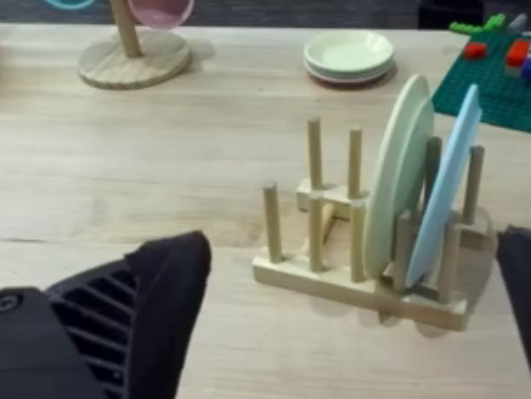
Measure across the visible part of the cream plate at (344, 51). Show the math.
Real size ≈ 7.9 cm
Opposite edges: (304, 58), (392, 45)
Size in the image = √((392 − 304)² + (58 − 45)²) = 89 px
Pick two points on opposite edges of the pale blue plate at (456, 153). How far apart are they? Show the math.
Real size ≈ 10.2 cm
Opposite edges: (416, 282), (477, 87)
Size in the image = √((477 − 416)² + (282 − 87)²) = 204 px
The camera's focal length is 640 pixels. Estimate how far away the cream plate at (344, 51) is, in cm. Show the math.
Distance from the camera = focal length × real size / size in the image = 640 × 7.9 / 89 = 56.8 cm
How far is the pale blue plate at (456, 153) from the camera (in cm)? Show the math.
Distance from the camera = focal length × real size / size in the image = 640 × 10.2 / 204 = 32.0 cm
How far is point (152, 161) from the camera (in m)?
0.477
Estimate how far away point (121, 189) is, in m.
0.452
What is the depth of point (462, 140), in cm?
29.9
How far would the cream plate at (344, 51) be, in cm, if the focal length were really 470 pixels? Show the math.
Distance from the camera = focal length × real size / size in the image = 470 × 7.9 / 89 = 41.7 cm
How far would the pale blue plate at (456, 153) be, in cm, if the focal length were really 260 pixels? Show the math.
Distance from the camera = focal length × real size / size in the image = 260 × 10.2 / 204 = 13.0 cm
